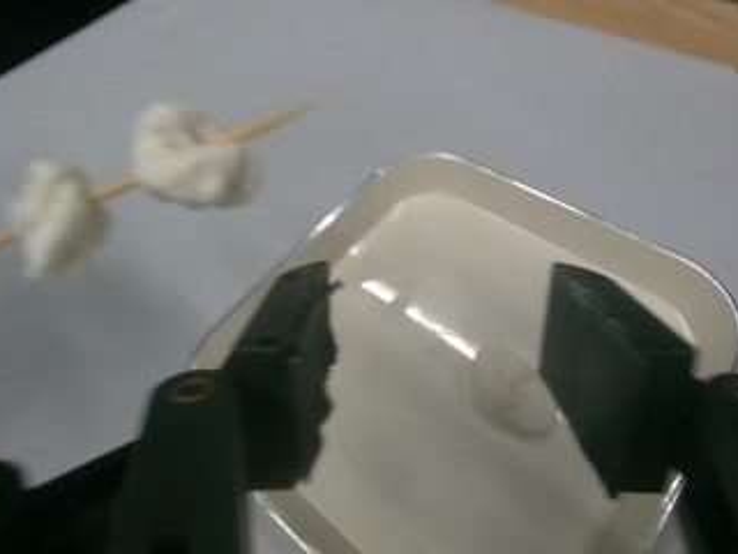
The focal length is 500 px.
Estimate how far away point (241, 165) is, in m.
0.094
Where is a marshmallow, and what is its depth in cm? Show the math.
Location: (197, 171)
Edge pixels: (185, 203), (209, 117)
Size in the image = √((209 − 185)² + (203 − 117)²) = 89 px
True size ≈ 1.8 cm
Depth = focal length × true size ÷ size in the image = 500 × 1.8 ÷ 89 = 10.1 cm
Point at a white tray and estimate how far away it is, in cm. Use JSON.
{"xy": [446, 241], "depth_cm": 21.5}
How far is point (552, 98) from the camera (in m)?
0.261
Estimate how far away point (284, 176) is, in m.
0.254
